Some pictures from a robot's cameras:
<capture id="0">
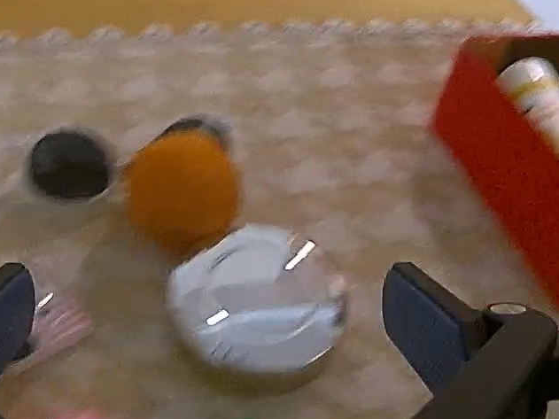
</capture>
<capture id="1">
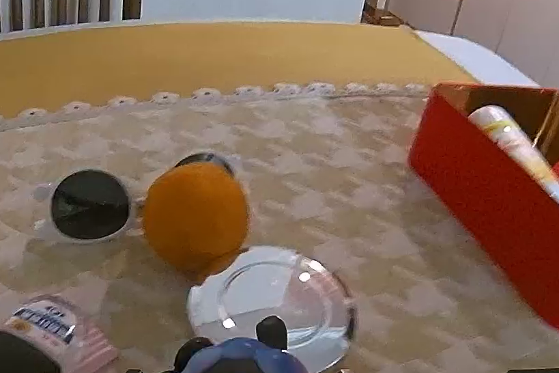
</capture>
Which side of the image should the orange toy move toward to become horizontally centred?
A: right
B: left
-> A: right
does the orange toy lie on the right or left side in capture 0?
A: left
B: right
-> A: left
